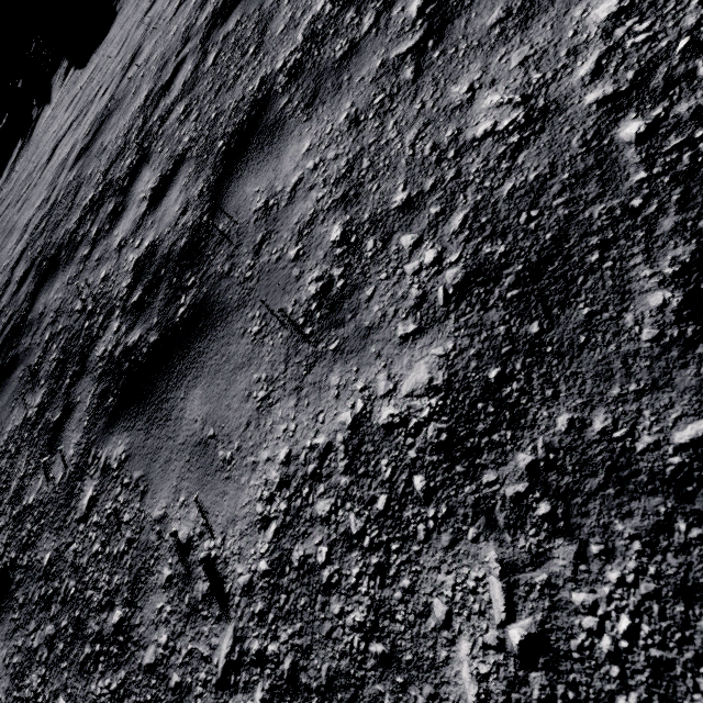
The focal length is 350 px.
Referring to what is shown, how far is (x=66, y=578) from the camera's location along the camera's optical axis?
2207mm

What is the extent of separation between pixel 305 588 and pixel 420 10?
2723 millimetres

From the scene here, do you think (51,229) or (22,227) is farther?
(22,227)

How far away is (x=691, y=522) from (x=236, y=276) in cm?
212

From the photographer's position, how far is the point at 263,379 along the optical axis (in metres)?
1.69

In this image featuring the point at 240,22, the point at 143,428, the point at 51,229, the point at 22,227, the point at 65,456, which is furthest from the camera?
the point at 22,227

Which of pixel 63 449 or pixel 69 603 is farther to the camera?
pixel 63 449

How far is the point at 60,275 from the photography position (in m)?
4.46

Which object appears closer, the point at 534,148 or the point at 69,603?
the point at 534,148

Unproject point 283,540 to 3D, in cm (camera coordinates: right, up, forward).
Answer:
(-26, -73, 135)

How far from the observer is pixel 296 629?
1.21 metres

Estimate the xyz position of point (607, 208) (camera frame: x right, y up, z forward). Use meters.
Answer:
(0.75, 0.42, 1.03)

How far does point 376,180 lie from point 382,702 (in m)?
1.91

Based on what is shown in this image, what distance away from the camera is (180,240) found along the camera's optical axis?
8.90 feet

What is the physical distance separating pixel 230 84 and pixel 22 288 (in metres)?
4.82

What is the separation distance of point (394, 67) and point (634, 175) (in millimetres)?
1376

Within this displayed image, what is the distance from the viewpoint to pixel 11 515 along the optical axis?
3029 millimetres

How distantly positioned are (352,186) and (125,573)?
7.65ft

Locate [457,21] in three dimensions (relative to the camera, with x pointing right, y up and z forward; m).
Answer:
(0.49, 1.54, 1.64)

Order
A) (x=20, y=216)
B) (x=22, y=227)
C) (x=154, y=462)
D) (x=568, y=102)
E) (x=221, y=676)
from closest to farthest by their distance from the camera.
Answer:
(x=568, y=102) → (x=221, y=676) → (x=154, y=462) → (x=22, y=227) → (x=20, y=216)

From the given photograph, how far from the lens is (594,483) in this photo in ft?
2.84

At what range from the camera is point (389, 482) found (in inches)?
46.2

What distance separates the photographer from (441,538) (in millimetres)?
1031
